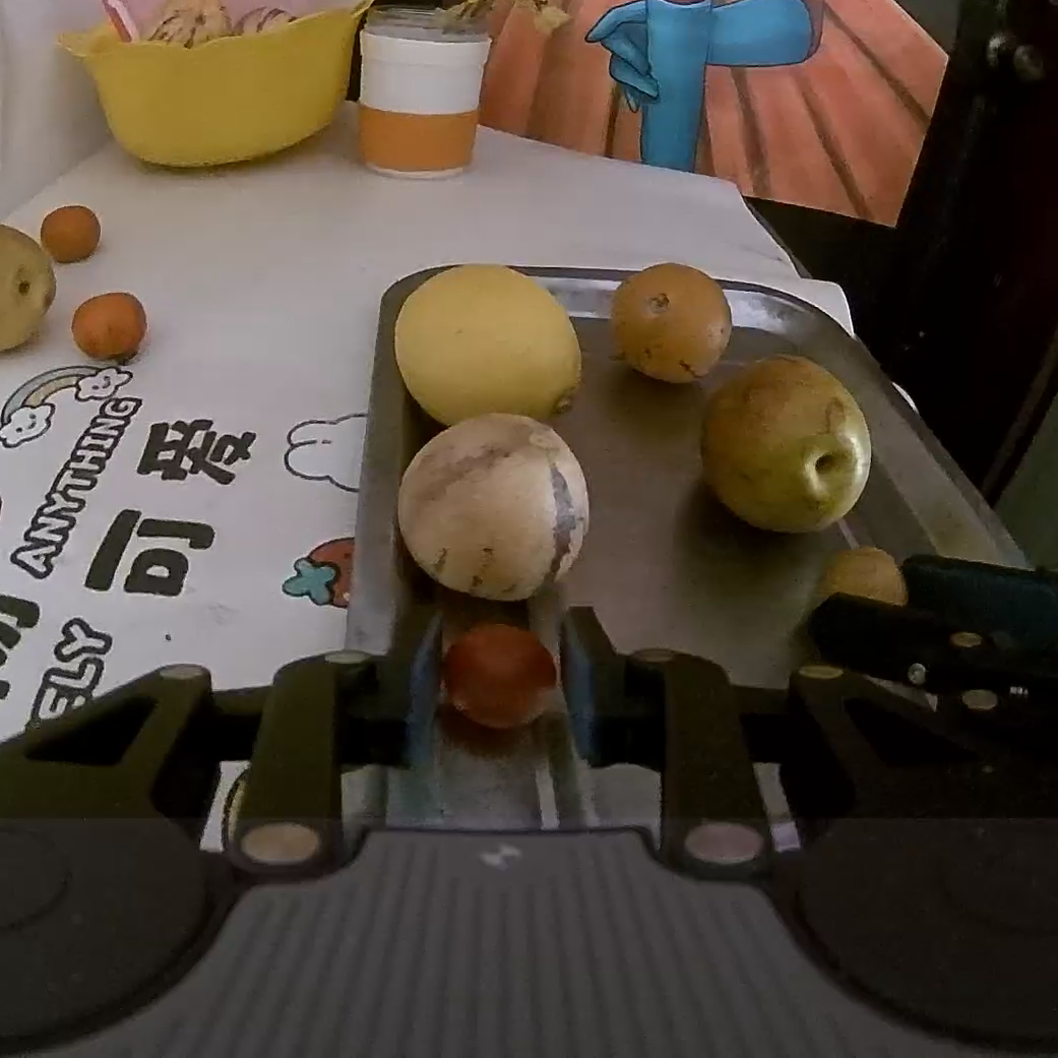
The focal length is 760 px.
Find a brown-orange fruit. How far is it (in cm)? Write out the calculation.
Position in the image: (672, 336)
Endpoints: (610, 308), (730, 337)
Span in pixels = √((730 − 610)² + (337 − 308)²) = 123 px
Real span ≈ 4.7 cm
Depth = focal length × real span ÷ span in pixels = 760 × 4.7 ÷ 123 = 29.0 cm
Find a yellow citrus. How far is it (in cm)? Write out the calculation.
Position in the image: (485, 343)
Endpoints: (393, 350), (577, 337)
Span in pixels = √((577 − 393)² + (350 − 337)²) = 184 px
Real span ≈ 5.8 cm
Depth = focal length × real span ÷ span in pixels = 760 × 5.8 ÷ 184 = 24.0 cm
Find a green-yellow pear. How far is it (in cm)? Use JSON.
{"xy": [786, 444], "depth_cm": 19.4}
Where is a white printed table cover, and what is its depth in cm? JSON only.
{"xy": [211, 305], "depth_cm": 30.5}
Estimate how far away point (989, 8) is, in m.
0.66
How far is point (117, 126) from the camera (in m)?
0.41
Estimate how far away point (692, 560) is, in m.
0.22
